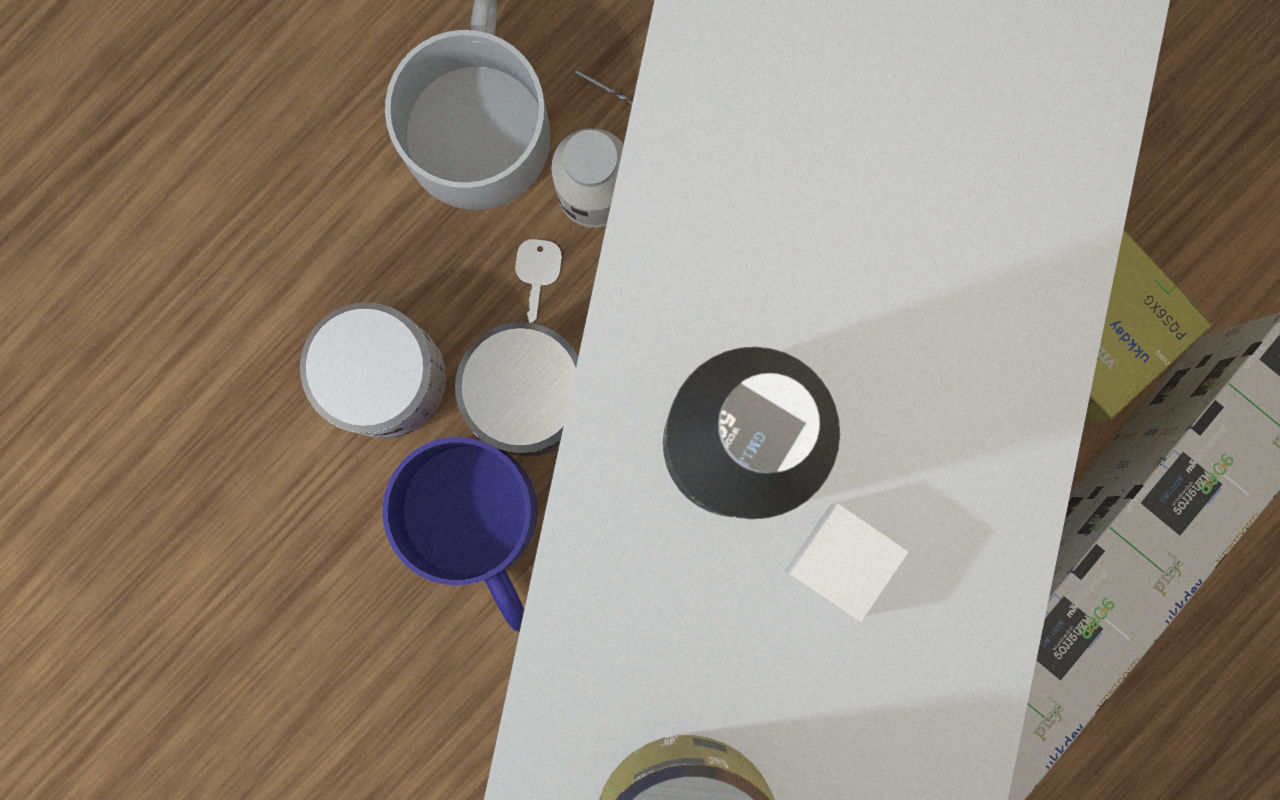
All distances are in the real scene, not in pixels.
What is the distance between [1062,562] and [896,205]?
366mm

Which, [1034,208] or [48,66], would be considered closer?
[1034,208]

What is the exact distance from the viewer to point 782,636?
90.8 cm

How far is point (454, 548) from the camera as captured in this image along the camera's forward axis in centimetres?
136.1

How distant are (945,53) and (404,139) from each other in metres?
0.510

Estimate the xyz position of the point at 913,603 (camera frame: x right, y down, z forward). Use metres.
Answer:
(0.111, 0.083, 0.909)

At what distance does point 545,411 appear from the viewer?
125.8 centimetres

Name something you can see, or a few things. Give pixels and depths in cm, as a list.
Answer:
- bottle (587, 175): 124.1 cm
- key (537, 268): 137.0 cm

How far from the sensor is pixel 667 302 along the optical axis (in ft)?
3.000

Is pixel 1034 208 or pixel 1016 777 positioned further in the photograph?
pixel 1016 777

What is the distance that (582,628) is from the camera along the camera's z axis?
0.908 meters

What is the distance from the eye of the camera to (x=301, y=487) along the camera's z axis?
53.79 inches

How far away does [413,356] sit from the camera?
1.260 metres

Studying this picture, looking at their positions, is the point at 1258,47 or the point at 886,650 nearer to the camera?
the point at 886,650

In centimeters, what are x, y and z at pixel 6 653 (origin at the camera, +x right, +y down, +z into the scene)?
(-38.6, 15.4, 136.1)

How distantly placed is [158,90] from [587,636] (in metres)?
0.615

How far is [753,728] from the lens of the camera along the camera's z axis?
0.906m

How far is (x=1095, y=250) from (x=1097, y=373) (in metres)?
0.272
